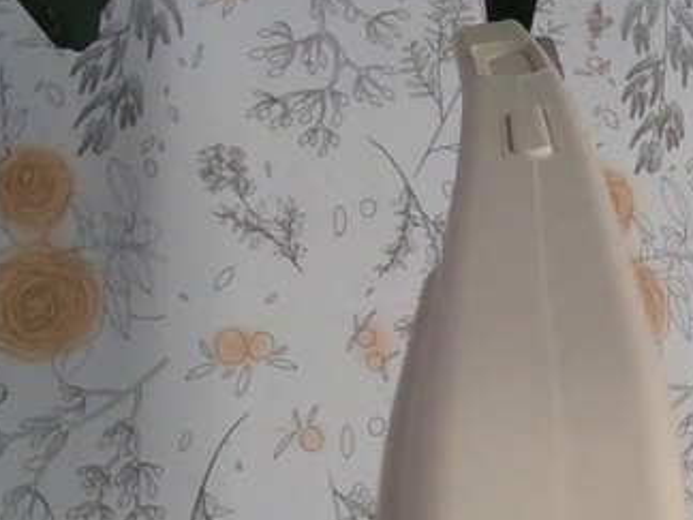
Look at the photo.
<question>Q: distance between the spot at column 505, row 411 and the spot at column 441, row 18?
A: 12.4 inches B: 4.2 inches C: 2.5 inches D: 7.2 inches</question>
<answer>A: 12.4 inches</answer>
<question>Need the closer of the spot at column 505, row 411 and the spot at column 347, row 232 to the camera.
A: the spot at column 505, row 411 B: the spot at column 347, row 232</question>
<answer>A: the spot at column 505, row 411</answer>
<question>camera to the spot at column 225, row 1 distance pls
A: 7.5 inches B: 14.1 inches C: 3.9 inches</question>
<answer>B: 14.1 inches</answer>
